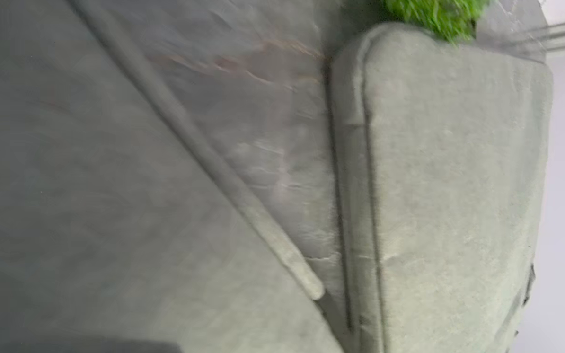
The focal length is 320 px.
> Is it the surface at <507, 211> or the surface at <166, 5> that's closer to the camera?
The surface at <166, 5>
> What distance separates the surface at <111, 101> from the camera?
About 8.0 centimetres
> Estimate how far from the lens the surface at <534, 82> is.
About 27.8 centimetres
